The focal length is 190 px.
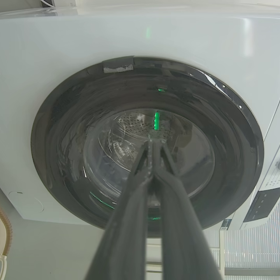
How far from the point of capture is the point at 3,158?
52.5cm

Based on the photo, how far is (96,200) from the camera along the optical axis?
20.21 inches

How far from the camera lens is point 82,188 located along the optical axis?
1.609 feet

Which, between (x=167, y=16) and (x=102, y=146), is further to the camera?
(x=102, y=146)

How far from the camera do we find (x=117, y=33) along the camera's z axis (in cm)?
31.0

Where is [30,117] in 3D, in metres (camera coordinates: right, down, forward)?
(-0.235, -0.051, 0.430)

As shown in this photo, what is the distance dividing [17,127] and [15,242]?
0.459 m

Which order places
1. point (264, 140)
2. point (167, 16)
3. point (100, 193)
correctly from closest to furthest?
point (167, 16), point (264, 140), point (100, 193)

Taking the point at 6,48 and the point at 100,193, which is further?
the point at 100,193

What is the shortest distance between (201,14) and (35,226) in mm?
880

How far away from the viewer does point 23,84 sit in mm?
390

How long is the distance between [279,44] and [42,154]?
496 millimetres

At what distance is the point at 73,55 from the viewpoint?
34.1cm

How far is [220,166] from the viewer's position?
40.8cm

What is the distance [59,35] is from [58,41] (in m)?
0.010

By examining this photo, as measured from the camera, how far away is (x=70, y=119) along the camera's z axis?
38.6cm

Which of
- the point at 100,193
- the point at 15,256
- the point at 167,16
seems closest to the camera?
the point at 167,16

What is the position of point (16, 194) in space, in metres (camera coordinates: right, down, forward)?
(-0.371, 0.165, 0.610)

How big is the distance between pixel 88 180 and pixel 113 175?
67 millimetres

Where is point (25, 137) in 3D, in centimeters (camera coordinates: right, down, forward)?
(-26.5, -0.6, 46.7)

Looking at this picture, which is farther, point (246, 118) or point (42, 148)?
point (42, 148)

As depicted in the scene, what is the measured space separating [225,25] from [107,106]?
239mm

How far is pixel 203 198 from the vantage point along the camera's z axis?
47.5 cm
